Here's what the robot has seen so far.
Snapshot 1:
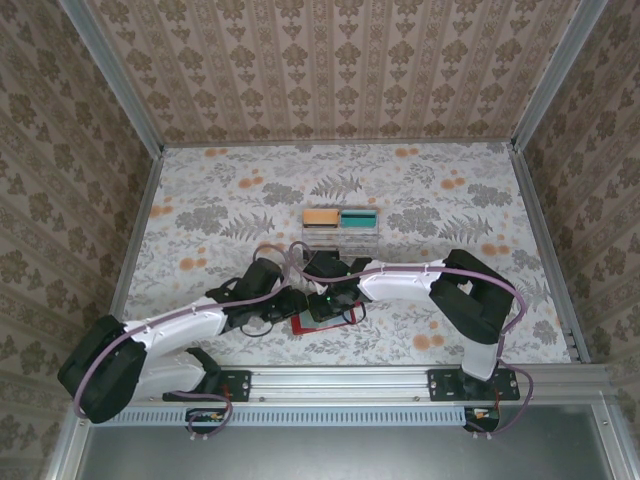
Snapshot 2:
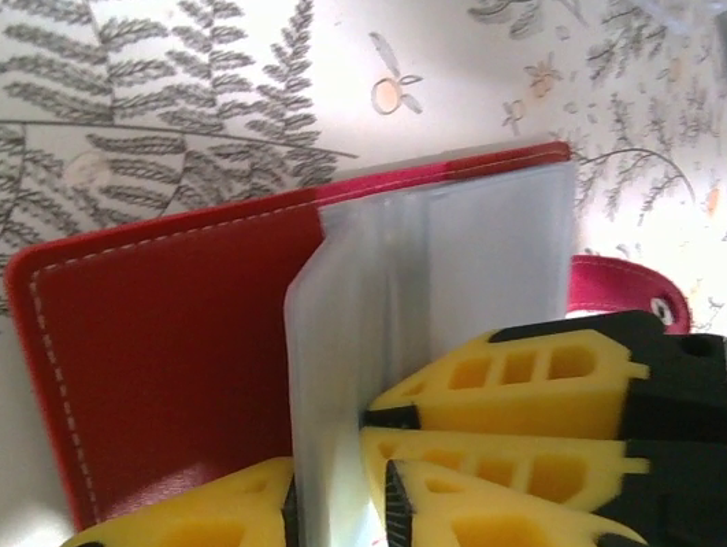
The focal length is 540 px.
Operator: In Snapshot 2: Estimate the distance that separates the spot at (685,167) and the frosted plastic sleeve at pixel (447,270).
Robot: 17.0 centimetres.
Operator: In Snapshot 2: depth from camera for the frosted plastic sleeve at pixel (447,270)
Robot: 14.5 centimetres.
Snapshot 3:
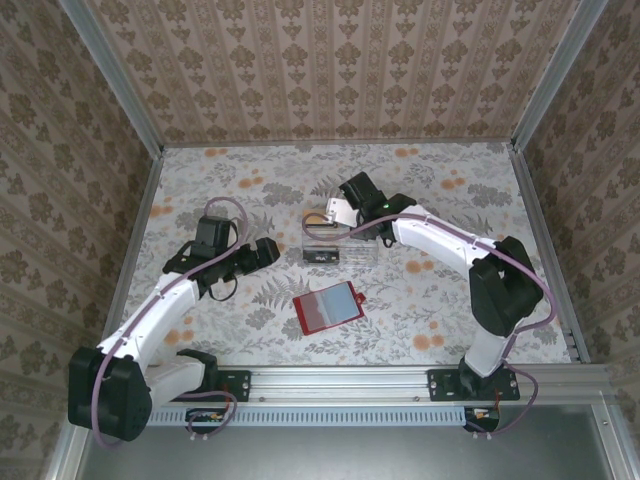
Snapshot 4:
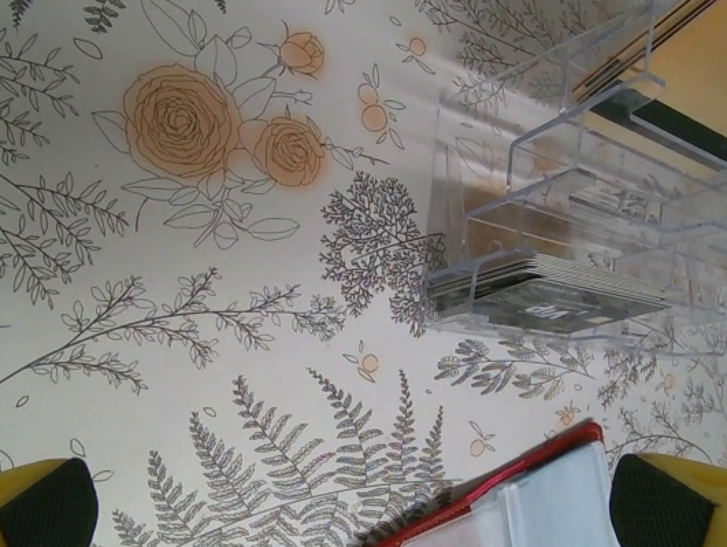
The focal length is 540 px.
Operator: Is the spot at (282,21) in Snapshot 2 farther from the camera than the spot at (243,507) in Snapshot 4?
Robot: Nope.
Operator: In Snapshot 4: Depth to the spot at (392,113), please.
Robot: 23.0 centimetres.
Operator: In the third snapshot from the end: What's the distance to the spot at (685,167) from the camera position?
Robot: 25.0 centimetres.
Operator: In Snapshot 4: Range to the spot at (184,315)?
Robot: 18.1 centimetres.
